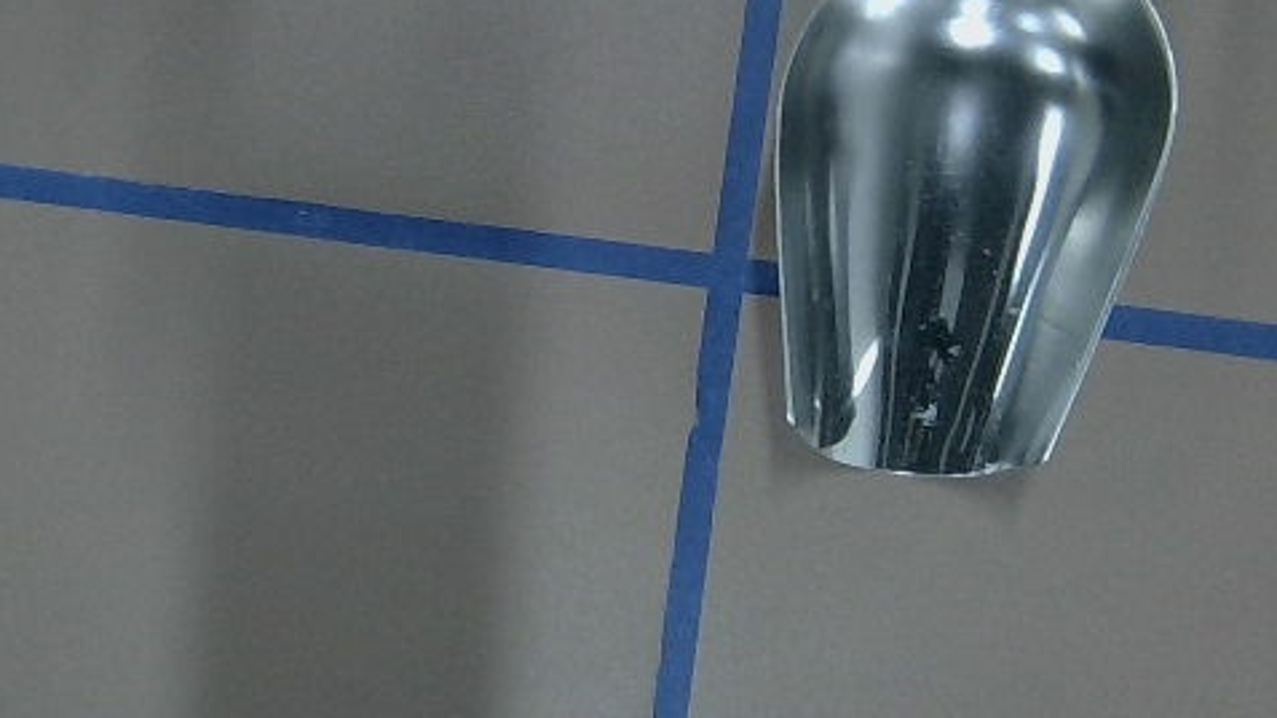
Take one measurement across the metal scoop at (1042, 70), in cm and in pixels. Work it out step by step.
Physical size ≈ 9.1 cm
Opposite edges: (822, 0), (1174, 112)
Apparent size = √((1174 - 822)² + (112 - 0)²) = 369 px
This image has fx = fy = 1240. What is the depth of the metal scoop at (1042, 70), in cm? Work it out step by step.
Distance = focal length × physical size / apparent size = 1240 × 9.1 / 369 = 30.6 cm
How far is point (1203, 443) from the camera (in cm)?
34.7
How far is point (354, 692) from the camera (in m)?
0.358
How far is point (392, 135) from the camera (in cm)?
36.0
